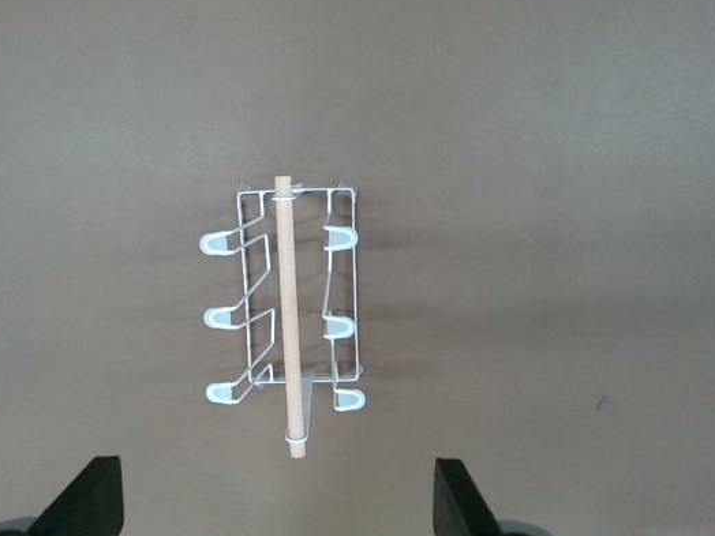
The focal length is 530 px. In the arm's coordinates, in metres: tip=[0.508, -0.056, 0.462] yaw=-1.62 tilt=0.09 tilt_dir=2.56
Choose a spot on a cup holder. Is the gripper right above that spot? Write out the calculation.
Cup holder: pixel (287, 306)
Spot straight below the gripper: (319, 280)
Gap right in the picture ≈ -0.023 m
Gap up in the picture ≈ 0.003 m
Picture right, in the arm's axes = (cos(yaw), sin(yaw)) = (cos(-1.62), sin(-1.62)) = (-0.049, -0.999)
Picture up, in the arm's axes = (-sin(yaw), cos(yaw)) = (0.999, -0.049)
Move = gap right × picture right + gap up × picture up = -0.023 × (-0.049, -0.999) + 0.003 × (0.999, -0.049) = (0.004, 0.023) m
Goal = tip + move = (0.508, -0.056) + (0.004, 0.023) = (0.512, -0.033) m
Length of the move = √(0.004² + 0.023²) = 0.023 m
Lined up (within 0.02 m)? 0.023 ≥ 0.02, so no
